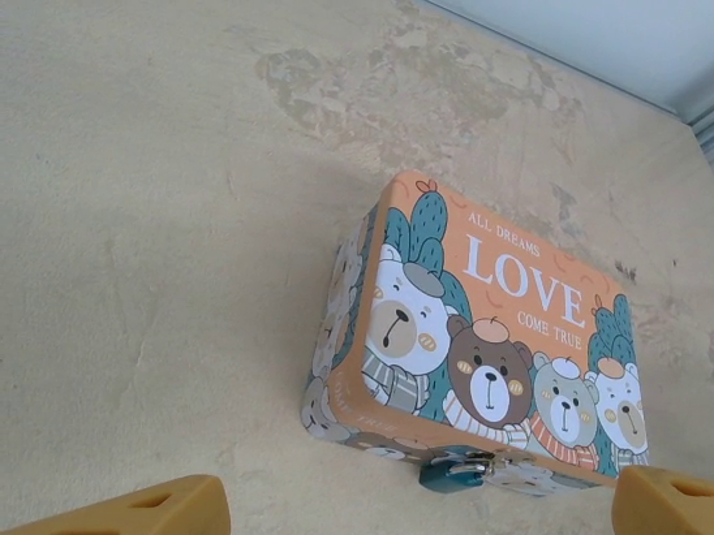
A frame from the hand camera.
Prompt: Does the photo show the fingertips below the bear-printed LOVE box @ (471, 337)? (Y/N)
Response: Y.

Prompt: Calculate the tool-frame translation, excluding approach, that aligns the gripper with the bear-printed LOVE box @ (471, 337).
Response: Go 0.03 meters to the right and 0.04 meters down.

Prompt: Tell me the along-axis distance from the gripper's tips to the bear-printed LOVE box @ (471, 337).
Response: Something like 0.14 meters.

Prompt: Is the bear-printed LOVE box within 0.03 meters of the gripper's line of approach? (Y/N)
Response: N

